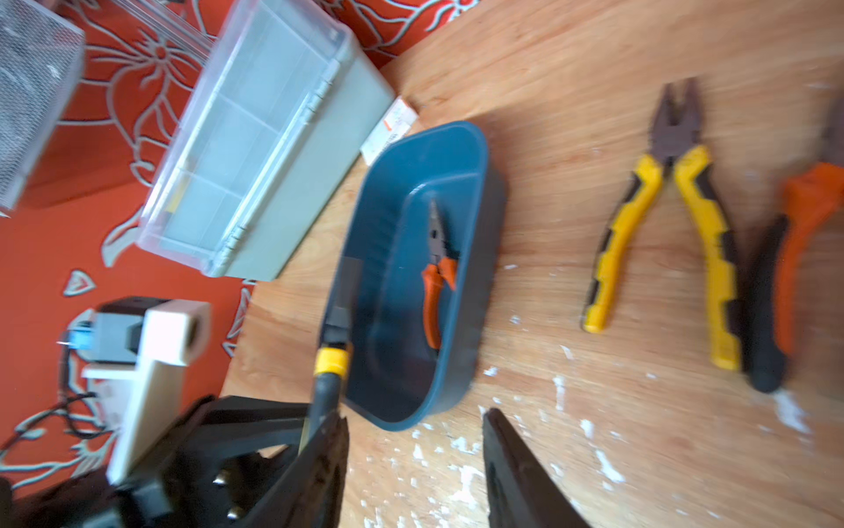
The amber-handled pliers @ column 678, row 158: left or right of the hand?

right

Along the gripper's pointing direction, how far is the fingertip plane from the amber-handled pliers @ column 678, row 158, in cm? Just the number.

13.3

